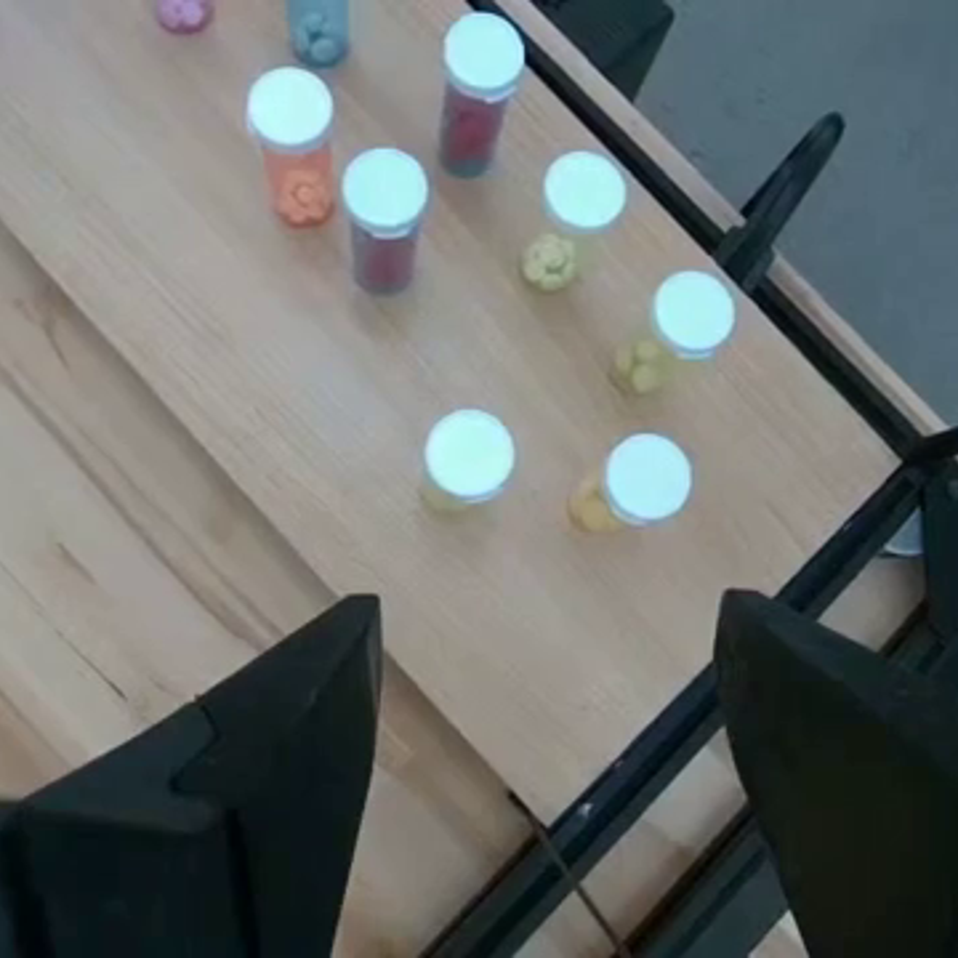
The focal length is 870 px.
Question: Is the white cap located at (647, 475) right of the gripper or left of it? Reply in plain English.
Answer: right

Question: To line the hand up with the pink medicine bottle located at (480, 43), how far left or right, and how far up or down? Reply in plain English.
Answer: Move 8 mm left and 91 mm up.

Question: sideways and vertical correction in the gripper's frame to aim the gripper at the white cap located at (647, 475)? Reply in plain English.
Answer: Move the gripper 42 mm right and 33 mm down.

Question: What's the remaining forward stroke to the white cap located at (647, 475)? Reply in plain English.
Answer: Approximately 148 mm.

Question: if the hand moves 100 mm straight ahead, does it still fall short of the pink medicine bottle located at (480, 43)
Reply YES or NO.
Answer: YES

